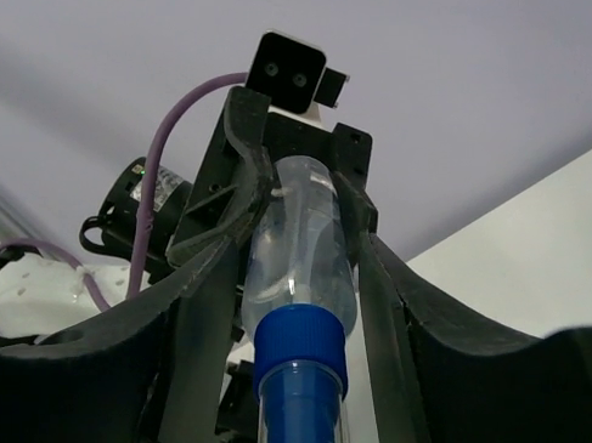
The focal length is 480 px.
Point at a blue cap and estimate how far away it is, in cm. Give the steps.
Pixel: (296, 331)
Endpoints: (255, 350), (344, 350)
Span in the image = 344 - 255 = 89 px
Actual span ≈ 2.1 cm
Depth = focal length · actual span / span in the image = 480 · 2.1 / 89 = 11.3 cm
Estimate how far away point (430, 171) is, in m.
0.672
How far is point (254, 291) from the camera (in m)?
0.128
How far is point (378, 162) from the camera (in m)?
0.667
